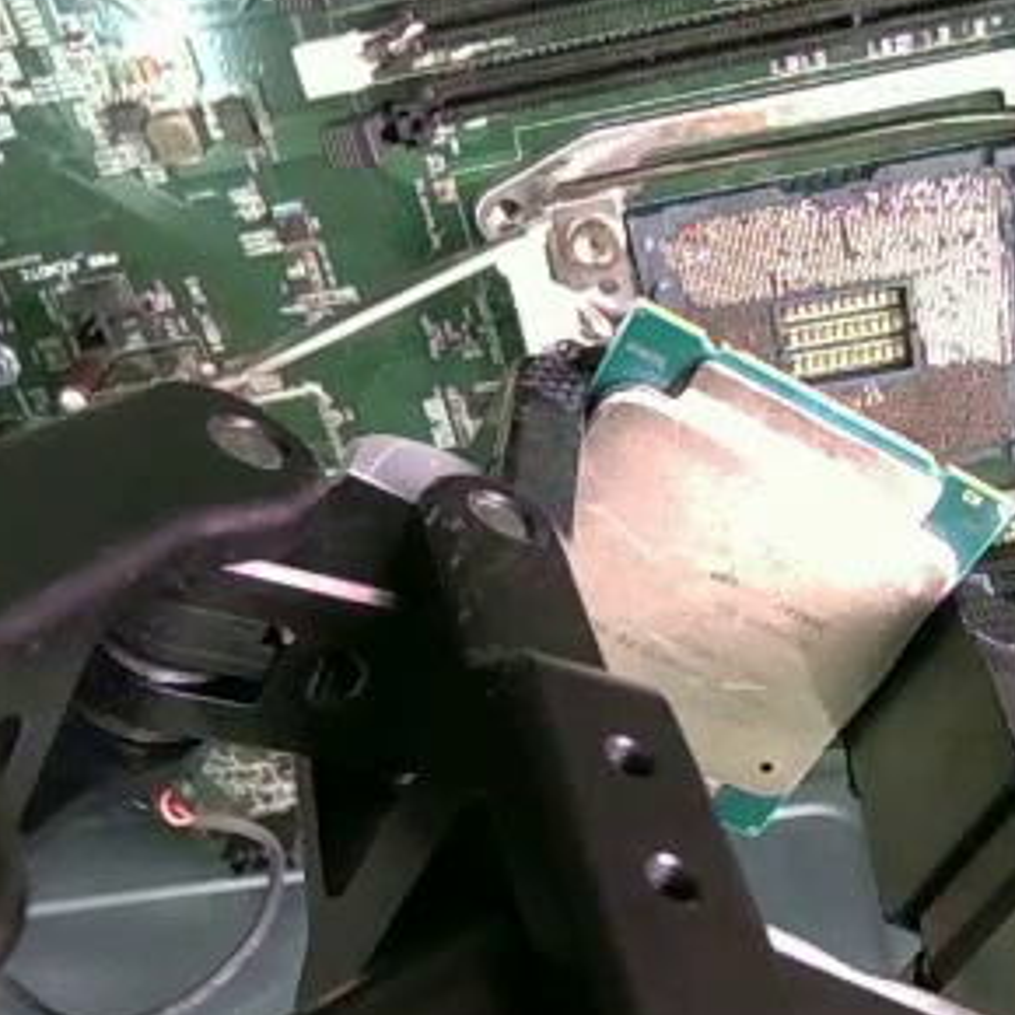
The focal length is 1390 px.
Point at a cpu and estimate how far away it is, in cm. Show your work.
Pixel: (743, 530)
Edges: (585, 428), (881, 670)
Size in pixels = √((881 - 585)² + (670 - 428)²) = 382 px
Real size ≈ 4.3 cm
Depth = focal length × real size / size in pixels = 1390 × 4.3 / 382 = 15.6 cm
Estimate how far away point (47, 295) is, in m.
0.216
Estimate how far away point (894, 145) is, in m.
0.198
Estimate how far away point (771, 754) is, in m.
0.160
